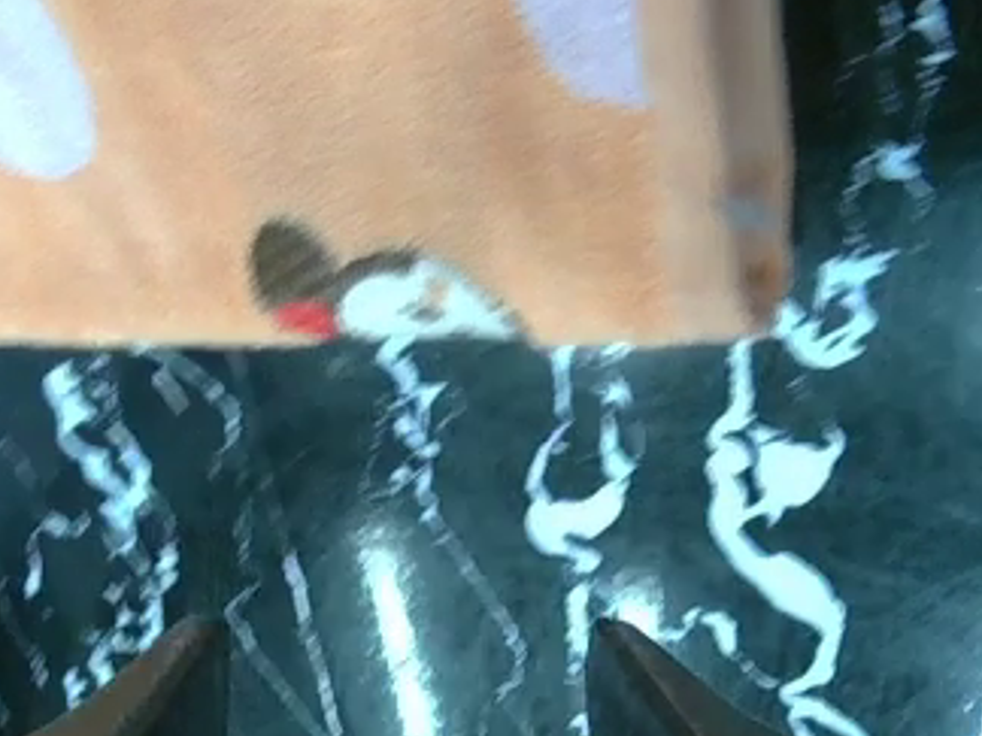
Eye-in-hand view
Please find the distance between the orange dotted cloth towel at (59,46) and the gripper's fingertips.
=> 14.9 cm
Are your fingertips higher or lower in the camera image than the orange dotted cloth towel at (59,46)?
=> lower
